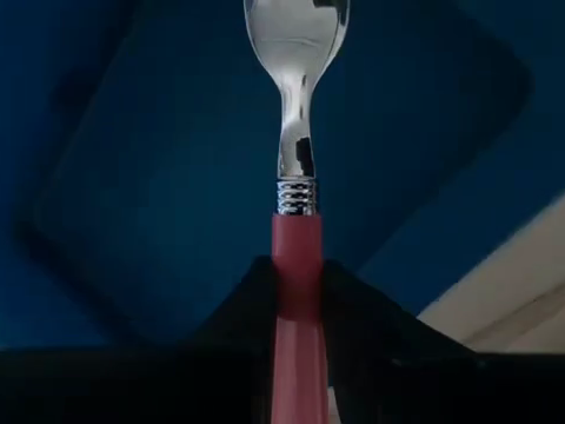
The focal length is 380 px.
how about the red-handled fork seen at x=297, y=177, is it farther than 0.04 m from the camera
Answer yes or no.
Yes
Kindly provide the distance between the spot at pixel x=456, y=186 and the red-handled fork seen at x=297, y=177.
0.097 m
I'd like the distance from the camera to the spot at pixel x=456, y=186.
0.165 m
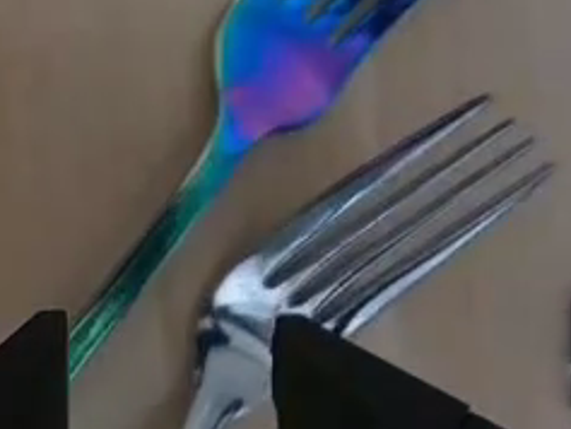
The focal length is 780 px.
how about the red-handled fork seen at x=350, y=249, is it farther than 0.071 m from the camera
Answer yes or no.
Yes
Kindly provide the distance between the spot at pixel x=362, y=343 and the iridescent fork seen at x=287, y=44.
0.060 m
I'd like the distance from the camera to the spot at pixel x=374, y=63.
0.152 m
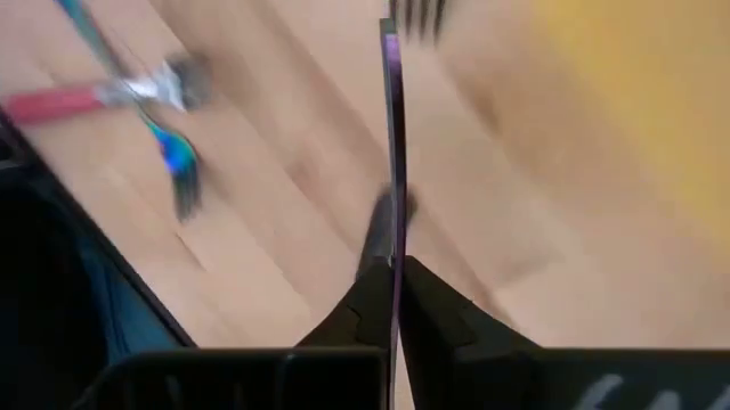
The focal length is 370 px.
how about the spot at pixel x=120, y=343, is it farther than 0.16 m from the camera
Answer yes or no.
Yes
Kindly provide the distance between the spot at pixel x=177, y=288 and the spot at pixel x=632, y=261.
0.259 m
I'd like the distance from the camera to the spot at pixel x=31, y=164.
0.245 m
